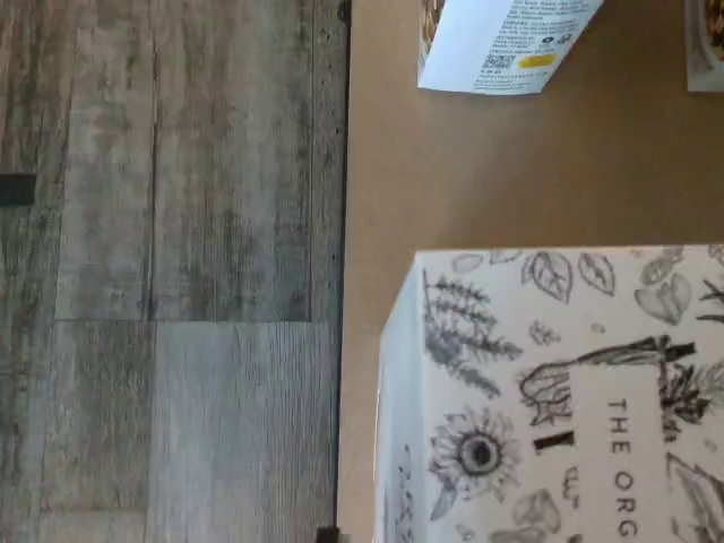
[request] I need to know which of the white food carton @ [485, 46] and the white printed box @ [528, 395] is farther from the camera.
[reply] white food carton
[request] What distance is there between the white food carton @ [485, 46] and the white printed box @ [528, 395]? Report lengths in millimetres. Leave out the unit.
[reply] 194
